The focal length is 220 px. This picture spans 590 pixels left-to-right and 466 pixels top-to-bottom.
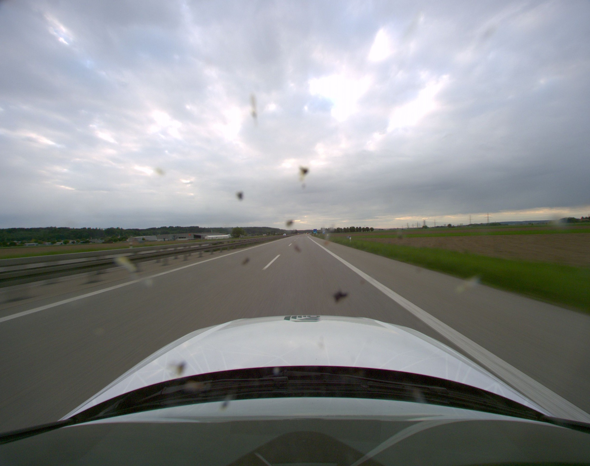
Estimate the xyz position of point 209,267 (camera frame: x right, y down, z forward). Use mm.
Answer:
(-4073, 1596, 10030)

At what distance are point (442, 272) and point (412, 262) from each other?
260cm

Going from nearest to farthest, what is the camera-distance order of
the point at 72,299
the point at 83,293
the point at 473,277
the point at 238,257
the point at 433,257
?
1. the point at 72,299
2. the point at 83,293
3. the point at 473,277
4. the point at 433,257
5. the point at 238,257

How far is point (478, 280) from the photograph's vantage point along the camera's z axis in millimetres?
6695

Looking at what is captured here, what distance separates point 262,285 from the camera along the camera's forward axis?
6369 mm

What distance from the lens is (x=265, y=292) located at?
18.9 ft

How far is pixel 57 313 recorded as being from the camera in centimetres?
427

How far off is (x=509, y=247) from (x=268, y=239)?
121ft

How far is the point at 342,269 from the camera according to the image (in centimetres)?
883

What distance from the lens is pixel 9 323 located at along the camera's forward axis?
3.81 m

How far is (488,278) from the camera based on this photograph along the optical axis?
663 cm

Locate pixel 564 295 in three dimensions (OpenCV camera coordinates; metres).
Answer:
(5.69, 1.36, 4.74)

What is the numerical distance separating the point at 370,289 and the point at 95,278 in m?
10.0

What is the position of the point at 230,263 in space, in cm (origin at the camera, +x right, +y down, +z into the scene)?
(-349, 159, 1114)

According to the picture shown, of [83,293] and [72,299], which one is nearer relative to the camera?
[72,299]

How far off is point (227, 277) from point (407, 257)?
30.0ft

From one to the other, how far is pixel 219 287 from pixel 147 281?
2.84 meters

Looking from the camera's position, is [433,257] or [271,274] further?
[433,257]

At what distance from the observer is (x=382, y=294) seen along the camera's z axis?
5.35m

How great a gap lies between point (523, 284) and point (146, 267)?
14105mm

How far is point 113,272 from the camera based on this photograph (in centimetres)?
1003

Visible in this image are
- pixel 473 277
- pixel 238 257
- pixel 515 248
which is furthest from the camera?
pixel 515 248
